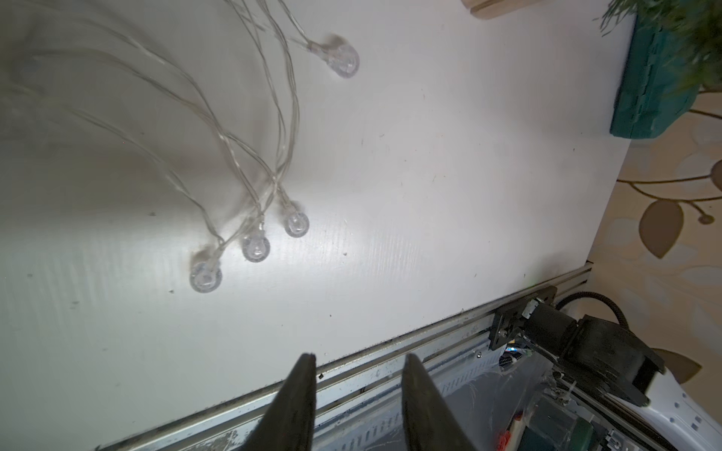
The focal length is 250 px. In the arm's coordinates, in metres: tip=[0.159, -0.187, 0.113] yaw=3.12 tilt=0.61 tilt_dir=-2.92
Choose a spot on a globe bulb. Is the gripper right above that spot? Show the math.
Globe bulb: at (254, 246)
Going straight down, the gripper lands at: (278, 261)
Error right in the picture ≈ -0.013 m
Error up in the picture ≈ 0.014 m
Picture right, in the arm's axes = (cos(yaw), sin(yaw)) = (cos(3.12), sin(3.12)) = (-1.000, 0.022)
Picture up, in the arm's axes = (-sin(yaw), cos(yaw)) = (-0.022, -1.000)
Move = error right · picture right + error up · picture up = -0.013 · (-1.000, 0.022) + 0.014 · (-0.022, -1.000) = (0.013, -0.014) m
New position = tip + move = (0.159, -0.187) + (0.013, -0.014) = (0.172, -0.201) m
Length of the move = √(0.013² + (-0.014)²) = 0.019 m
Lined up (within 0.02 m)? 0.019 < 0.02, so yes
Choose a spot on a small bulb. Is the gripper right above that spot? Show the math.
Small bulb: at (207, 279)
Going straight down, the gripper lands at: (278, 261)
Error right in the picture ≈ -0.043 m
Error up in the picture ≈ 0.000 m
Picture right, in the arm's axes = (cos(yaw), sin(yaw)) = (cos(3.12), sin(3.12)) = (-1.000, 0.022)
Picture up, in the arm's axes = (-sin(yaw), cos(yaw)) = (-0.022, -1.000)
Move = error right · picture right + error up · picture up = -0.043 · (-1.000, 0.022) + 0.000 · (-0.022, -1.000) = (0.043, -0.001) m
New position = tip + move = (0.159, -0.187) + (0.043, -0.001) = (0.202, -0.188) m
Length of the move = √(0.043² + (-0.001)²) = 0.043 m
Lined up (within 0.02 m)? 0.043 ≥ 0.02, so no
